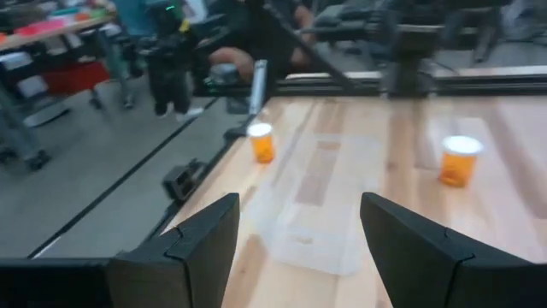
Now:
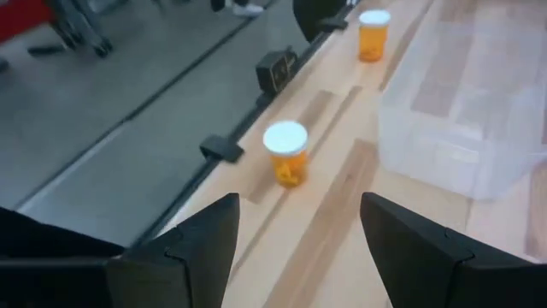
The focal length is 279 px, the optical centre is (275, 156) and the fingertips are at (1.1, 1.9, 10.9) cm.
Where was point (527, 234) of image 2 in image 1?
[377, 299]
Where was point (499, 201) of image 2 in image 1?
[358, 273]
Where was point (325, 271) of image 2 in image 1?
out of view
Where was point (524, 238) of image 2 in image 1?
[375, 302]
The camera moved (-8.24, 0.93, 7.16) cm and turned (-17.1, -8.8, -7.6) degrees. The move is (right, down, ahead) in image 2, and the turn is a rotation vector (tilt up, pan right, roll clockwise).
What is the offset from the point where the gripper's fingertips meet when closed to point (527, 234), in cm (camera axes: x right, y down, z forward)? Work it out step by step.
Match in image 1: (377, 299)
Lens distortion: small
Corrected for the turn = (377, 299) rotated by (17.1, 8.8, 7.6) degrees = (401, 225)
Parallax in x = 401 - 527 = -126 px
Pixels from centre = 401 - 275 = 126 px
Depth = (focal length * move right - pixels from centre * move ahead) / parallax = (279 * (-8.24) - 126 * 7.16) / (-126) = (-2298.96 - 902.16) / (-126) = -3201.12 / (-126) = 25.4 cm
Right of the camera ~ 23.3 cm
Down from the camera ~ 7.2 cm
From the fingertips = (right, down, depth) - fingertips = (23.3, 7.2, 25.4) - (1.1, 1.9, 10.9) = (22.2, 5.3, 14.5) cm
Between the fingers? no
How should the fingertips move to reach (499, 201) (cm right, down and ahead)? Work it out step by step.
Match in image 1: (358, 273)
Lens distortion: small
Corrected for the turn = (358, 273) rotated by (17.1, 8.8, 7.6) degrees = (388, 199)
Parallax in x = 388 - 499 = -111 px
Pixels from centre = 388 - 275 = 113 px
Depth = (focal length * move right - pixels from centre * move ahead) / parallax = (279 * (-8.24) - 113 * 7.16) / (-111) = (-2298.96 - 809.08) / (-111) = -3108.04 / (-111) = 28.0 cm
Right of the camera ~ 22.8 cm
Down from the camera ~ 4.5 cm
From the fingertips = (right, down, depth) - fingertips = (22.8, 4.5, 28.0) - (1.1, 1.9, 10.9) = (21.7, 2.6, 17.1) cm
Between the fingers? no
